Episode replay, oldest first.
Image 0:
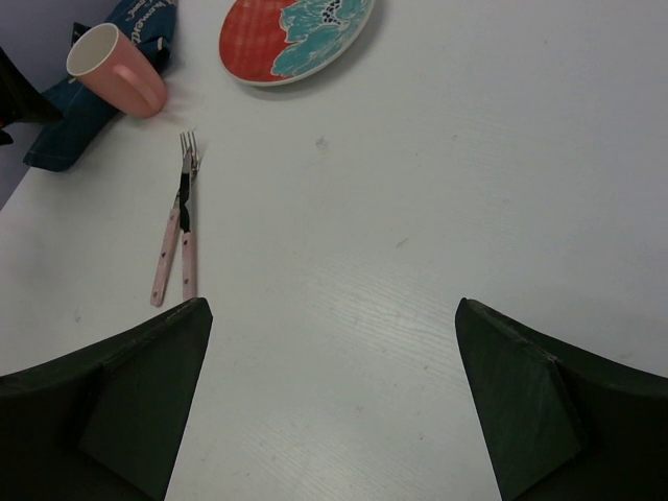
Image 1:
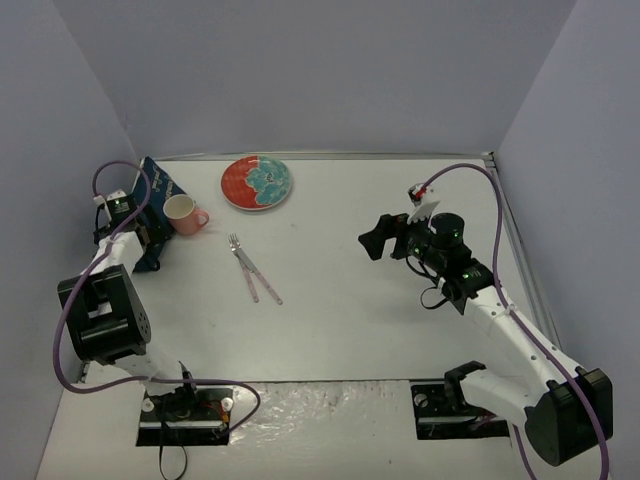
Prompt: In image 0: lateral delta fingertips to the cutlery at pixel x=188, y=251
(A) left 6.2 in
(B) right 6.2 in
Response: A

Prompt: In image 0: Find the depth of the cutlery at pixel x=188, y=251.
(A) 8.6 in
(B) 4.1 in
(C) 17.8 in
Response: C

